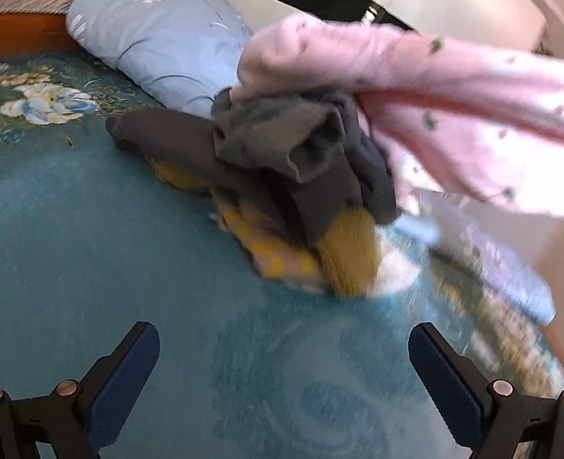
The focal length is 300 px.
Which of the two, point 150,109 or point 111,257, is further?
point 150,109

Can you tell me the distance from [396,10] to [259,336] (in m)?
1.919

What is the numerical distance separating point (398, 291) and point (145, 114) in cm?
42.1

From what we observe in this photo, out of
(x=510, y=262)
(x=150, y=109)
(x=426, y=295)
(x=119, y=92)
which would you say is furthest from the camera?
(x=510, y=262)

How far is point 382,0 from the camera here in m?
1.305

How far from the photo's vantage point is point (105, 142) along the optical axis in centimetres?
35.3

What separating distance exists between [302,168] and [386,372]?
21.2 centimetres

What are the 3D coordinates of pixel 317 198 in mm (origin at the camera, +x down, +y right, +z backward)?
(-28, 32, -264)

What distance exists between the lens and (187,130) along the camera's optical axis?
0.326 m

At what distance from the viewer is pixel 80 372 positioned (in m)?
0.131

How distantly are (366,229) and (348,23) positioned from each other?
164.7 centimetres

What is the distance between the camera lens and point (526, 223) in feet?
6.933

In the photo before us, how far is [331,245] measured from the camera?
0.299 metres

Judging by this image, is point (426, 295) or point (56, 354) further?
point (426, 295)

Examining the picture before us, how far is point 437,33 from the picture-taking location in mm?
1357

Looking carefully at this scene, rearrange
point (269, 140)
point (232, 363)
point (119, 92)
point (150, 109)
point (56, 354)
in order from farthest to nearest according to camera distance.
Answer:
1. point (119, 92)
2. point (150, 109)
3. point (269, 140)
4. point (232, 363)
5. point (56, 354)

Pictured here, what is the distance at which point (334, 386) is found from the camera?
0.221 meters

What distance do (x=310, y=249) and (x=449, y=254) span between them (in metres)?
0.539

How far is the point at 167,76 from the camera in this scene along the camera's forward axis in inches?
22.26

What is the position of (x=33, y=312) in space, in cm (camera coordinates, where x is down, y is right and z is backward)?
(5.3, -16.4, -13.9)

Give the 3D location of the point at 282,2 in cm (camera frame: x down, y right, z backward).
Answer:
(-132.8, 0.6, -136.8)

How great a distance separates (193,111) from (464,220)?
3.048 feet

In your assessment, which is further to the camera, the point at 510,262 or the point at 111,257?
the point at 510,262
